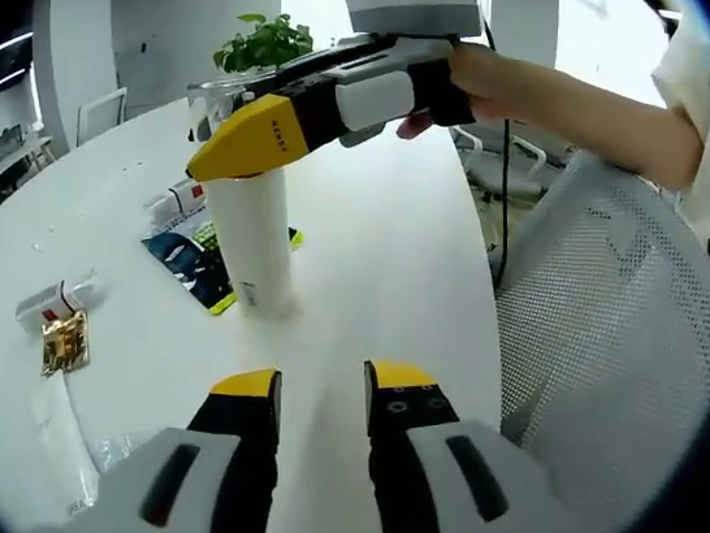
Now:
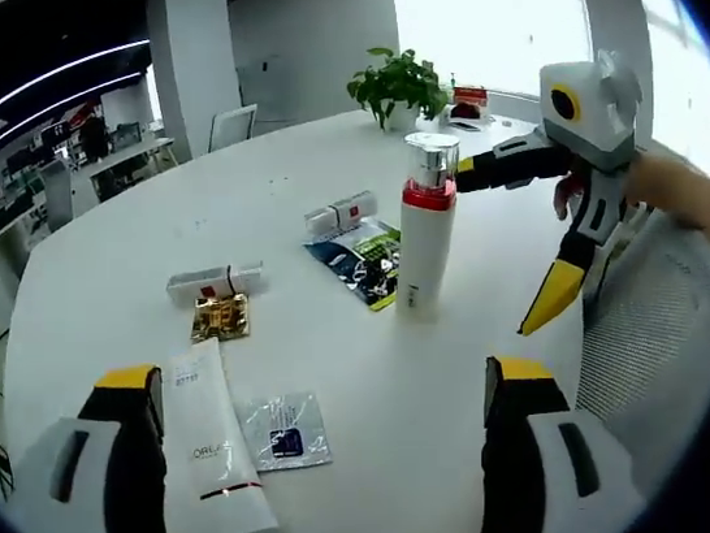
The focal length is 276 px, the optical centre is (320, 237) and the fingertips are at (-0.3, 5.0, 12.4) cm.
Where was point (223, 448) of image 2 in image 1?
[85, 504]
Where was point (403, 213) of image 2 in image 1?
[209, 189]
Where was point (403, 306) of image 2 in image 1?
[246, 305]
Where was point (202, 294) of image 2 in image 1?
[45, 319]
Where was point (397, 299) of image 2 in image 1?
[238, 298]
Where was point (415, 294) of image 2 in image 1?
[252, 291]
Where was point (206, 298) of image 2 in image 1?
[50, 322]
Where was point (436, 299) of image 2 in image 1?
[286, 293]
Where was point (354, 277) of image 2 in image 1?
[194, 274]
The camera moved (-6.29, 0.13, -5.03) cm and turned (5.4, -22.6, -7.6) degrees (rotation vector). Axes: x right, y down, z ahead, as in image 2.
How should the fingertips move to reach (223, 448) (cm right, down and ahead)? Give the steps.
In image 1: (85, 504)
Lens distortion: too large to triangulate
Depth ~ 13.4 cm
Right of the camera ~ -6.5 cm
Down from the camera ~ 14.0 cm
Offset = (right, down, depth) - fingertips = (-6.5, 14.0, 13.4) - (-0.3, 5.0, 12.4) = (-6.2, 9.0, 1.0) cm
Would closing now pinch that exact spot? no
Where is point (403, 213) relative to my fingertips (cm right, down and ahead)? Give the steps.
In image 1: (209, 189)
Lens distortion: too large to triangulate
Depth ~ 20.1 cm
Right of the camera ~ 6.3 cm
Down from the camera ~ -1.8 cm
Offset = (right, down, depth) - fingertips = (6.3, -1.8, 20.1) - (-0.3, 5.0, 12.4) = (6.6, -6.8, 7.7) cm
Would closing now pinch that exact spot? no
